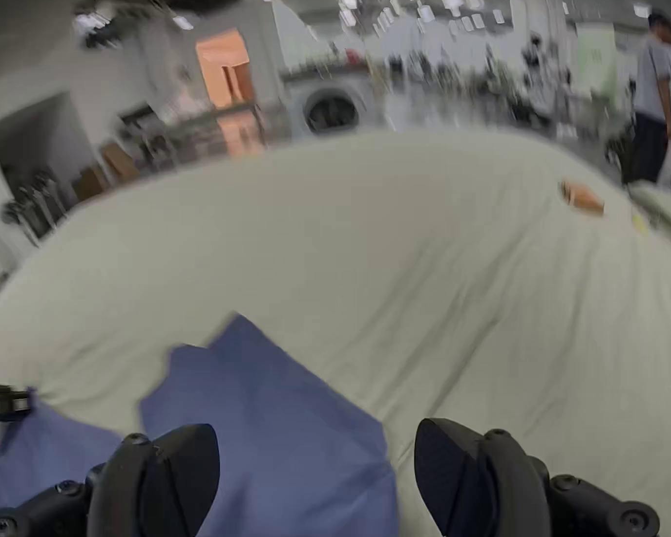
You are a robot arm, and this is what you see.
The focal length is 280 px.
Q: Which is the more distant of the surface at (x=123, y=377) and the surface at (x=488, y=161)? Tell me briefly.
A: The surface at (x=488, y=161).
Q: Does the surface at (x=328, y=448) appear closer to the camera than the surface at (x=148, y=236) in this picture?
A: Yes.
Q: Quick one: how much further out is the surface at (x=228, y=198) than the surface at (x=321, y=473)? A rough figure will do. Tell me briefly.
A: About 35cm further away.
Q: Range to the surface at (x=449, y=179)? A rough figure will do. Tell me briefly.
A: Maybe 43cm.
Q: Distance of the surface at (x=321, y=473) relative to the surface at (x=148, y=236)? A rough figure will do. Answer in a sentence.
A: I'd say 51cm.
